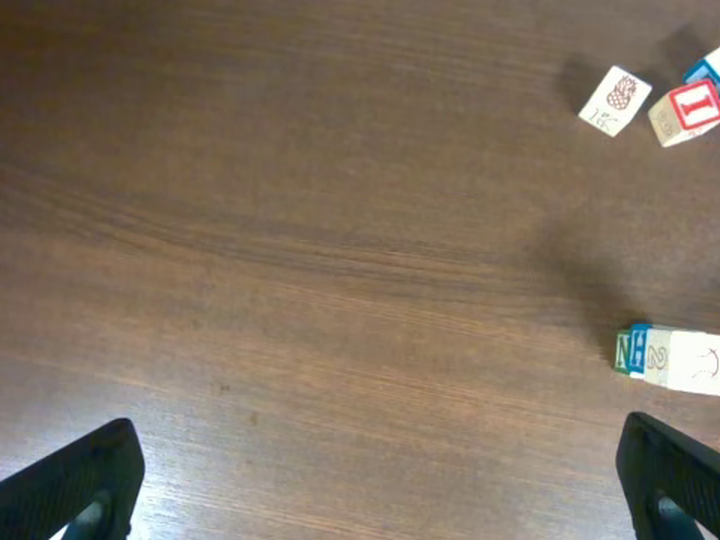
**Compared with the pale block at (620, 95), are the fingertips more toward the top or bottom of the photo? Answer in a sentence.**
The fingertips are nearer the bottom of the photo than the pale block at (620, 95).

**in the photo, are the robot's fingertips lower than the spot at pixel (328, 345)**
Yes.

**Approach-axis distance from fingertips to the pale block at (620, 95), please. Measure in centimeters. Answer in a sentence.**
The approach-axis offset between the TCP and the pale block at (620, 95) is 27.7 centimeters.

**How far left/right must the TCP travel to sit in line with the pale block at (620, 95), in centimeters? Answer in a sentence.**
The TCP must translate sideways to align with the pale block at (620, 95), by 16.0 centimeters right.

